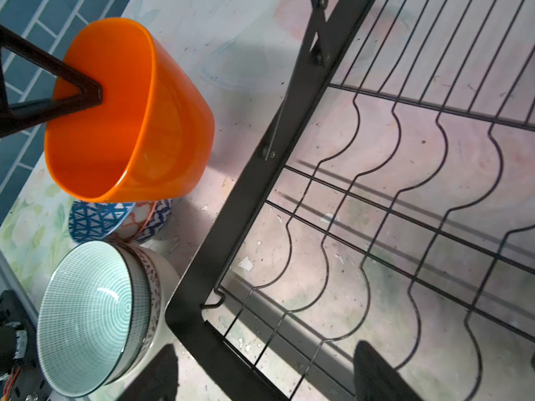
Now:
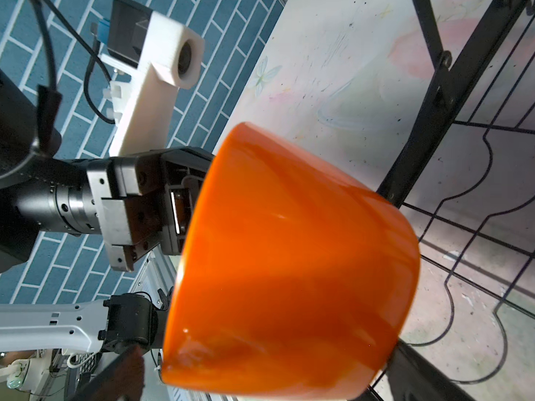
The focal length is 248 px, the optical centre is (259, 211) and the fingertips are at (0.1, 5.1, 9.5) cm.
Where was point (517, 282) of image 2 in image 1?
[377, 237]
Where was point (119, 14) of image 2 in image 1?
out of view
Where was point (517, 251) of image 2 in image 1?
[378, 208]
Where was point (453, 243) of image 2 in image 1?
[328, 206]
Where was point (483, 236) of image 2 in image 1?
[352, 196]
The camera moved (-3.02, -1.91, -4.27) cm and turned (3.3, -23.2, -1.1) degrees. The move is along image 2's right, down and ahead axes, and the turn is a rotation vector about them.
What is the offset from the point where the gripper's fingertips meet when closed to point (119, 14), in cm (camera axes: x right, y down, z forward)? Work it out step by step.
Same point in image 1: out of view, so can't triangulate
Depth ≈ 13.8 cm
Right of the camera ≈ -7.8 cm
Down from the camera ≈ -10.3 cm
Offset = (right, down, depth) − fingertips = (-7.8, -10.3, 13.8) − (0.1, 5.1, 9.5) = (-7.9, -15.4, 4.3) cm
If I closed now, would that point be between the fingertips? no
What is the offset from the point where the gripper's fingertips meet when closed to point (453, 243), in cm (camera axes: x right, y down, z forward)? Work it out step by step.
Same point in image 1: (328, 206)
Lens distortion: small, but non-square pixels can throw off triangulation
Depth ≈ 23.5 cm
Right of the camera ≈ 18.5 cm
Down from the camera ≈ 2.8 cm
Offset = (right, down, depth) − fingertips = (18.5, 2.8, 23.5) − (0.1, 5.1, 9.5) = (18.4, -2.3, 14.0) cm
If I closed now, would that point be between the fingertips? no
